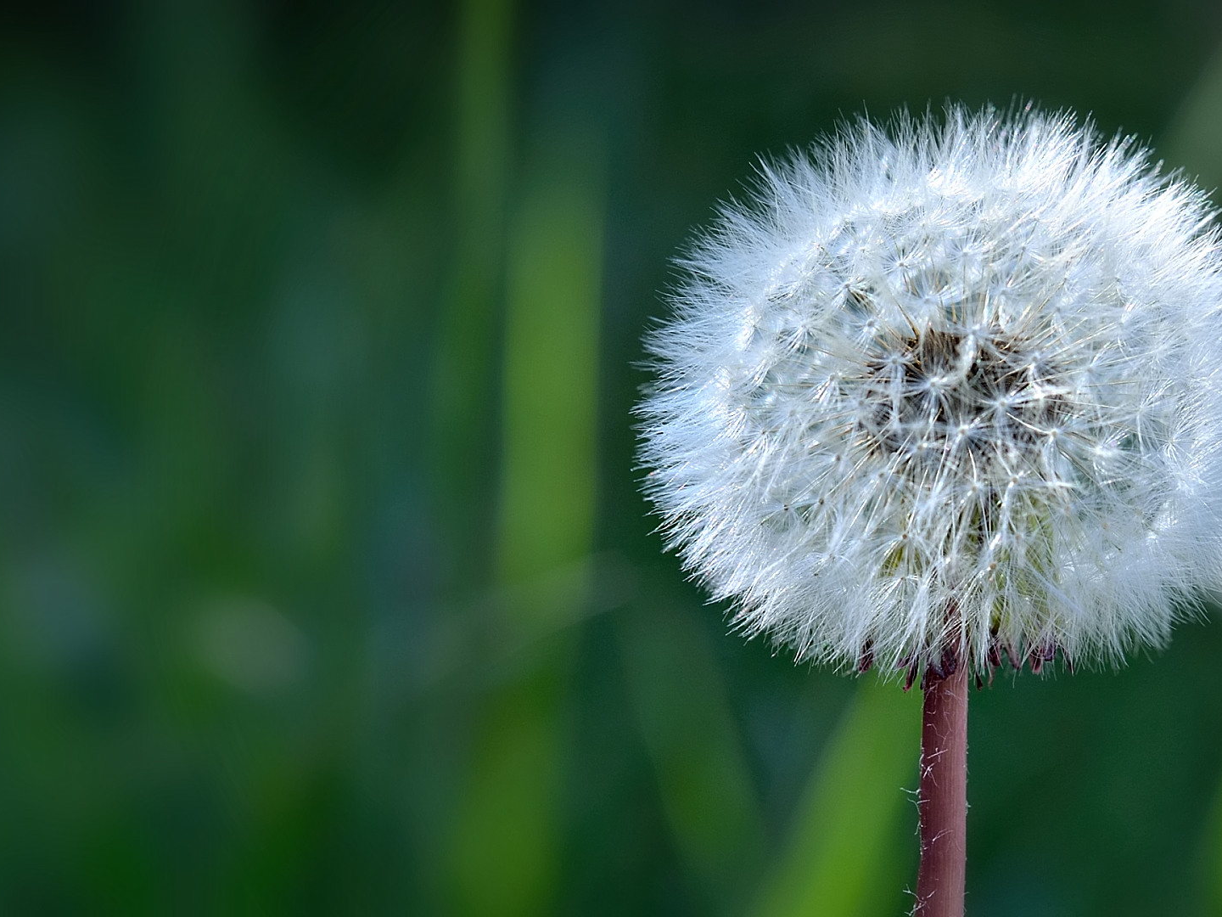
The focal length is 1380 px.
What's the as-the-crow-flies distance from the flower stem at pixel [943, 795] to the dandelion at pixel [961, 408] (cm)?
I'd say 2.5 cm.

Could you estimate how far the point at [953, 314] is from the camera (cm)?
9.4 cm from the camera.

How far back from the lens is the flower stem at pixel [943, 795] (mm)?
The depth is 82 mm.

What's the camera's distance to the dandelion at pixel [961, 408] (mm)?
Roughly 91 mm.

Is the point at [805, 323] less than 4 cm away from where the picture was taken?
No

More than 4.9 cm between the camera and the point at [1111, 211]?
Yes

